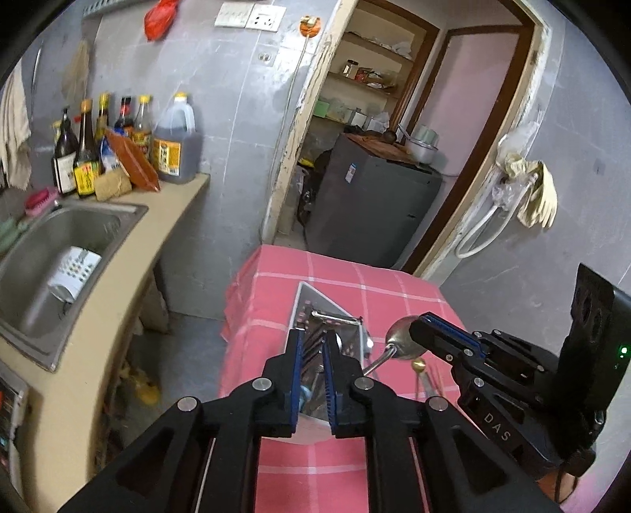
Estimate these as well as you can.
Need depth of point 253,330 from the camera. (Unit: cm)
=> It's roughly 35.9 centimeters from the lens.
Give me the range from the camera to point 195,244. (Unit: cm)
=> It's 82.5 centimeters away.
From the camera's viewpoint, is point 180,287 closer in than point 339,415?
=> no
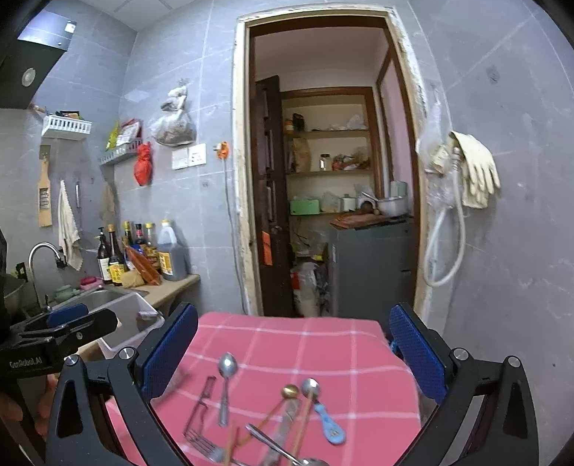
Need depth of point 350,424 from the camera. (Unit: cm)
=> It's roughly 21.5 centimeters from the lens.
Give me the range from the camera to point 389,206. (Unit: cm)
=> It's 124.6 centimeters away.
From the camera's viewpoint, is point 313,92 closer in than point 175,89?
=> no
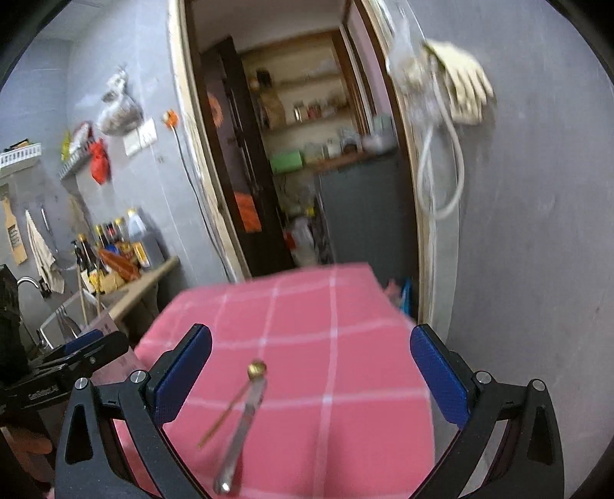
Need depth of point 397,93 from the camera. (Unit: cm)
=> It's roughly 58.4 centimeters from the lens.
Give me the range from the camera to point 371,453. (Unit: cm)
=> It's 14.7 centimeters away.
From the camera's viewpoint, is point 373,233 closer in than point 151,250?
=> no
